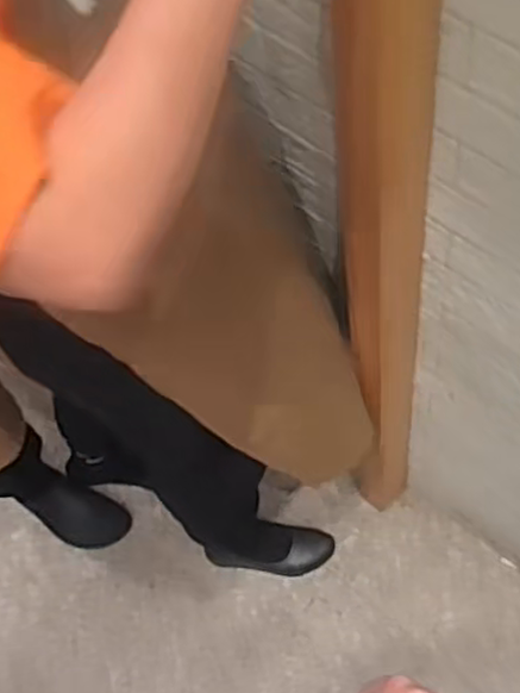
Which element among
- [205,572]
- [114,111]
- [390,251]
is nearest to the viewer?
[114,111]

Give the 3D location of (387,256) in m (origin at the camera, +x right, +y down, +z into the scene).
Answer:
(0.138, -0.093, 0.862)

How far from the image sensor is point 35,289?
1.541ft

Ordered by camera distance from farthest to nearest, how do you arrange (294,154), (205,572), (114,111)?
(205,572), (294,154), (114,111)

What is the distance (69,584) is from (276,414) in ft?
2.330

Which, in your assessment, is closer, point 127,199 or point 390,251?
point 127,199

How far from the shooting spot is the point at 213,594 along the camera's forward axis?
144.3cm

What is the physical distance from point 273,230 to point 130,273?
0.407 m

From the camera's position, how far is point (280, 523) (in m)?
1.482

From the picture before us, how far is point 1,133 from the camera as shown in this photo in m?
0.447

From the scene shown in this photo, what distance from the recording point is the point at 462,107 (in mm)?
732

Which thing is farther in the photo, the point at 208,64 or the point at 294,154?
the point at 294,154

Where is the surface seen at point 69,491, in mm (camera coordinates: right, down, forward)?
(-355, 279, 1544)

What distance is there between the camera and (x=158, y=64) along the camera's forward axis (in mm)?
458

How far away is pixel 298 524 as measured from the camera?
1.490m

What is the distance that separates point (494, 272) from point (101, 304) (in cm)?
51.7

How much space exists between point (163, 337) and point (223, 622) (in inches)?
31.59

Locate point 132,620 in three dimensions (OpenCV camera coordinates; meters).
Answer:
(-0.230, 0.498, 1.424)

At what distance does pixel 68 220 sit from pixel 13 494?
47.88 inches

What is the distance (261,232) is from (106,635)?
2.925 feet

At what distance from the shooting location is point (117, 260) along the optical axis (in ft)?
1.554

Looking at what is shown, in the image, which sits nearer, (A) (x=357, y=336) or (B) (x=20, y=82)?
(B) (x=20, y=82)

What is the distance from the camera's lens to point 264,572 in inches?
56.38
